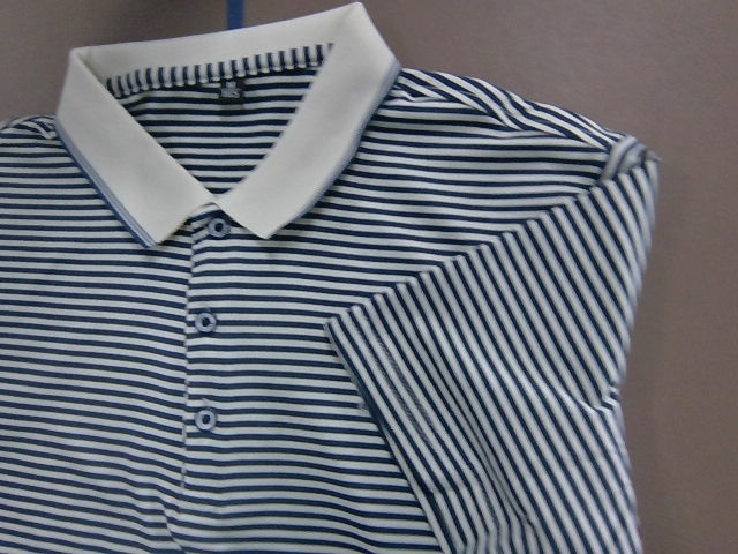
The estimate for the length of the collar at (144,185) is 167 mm.
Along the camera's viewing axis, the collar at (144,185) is 288 mm out.
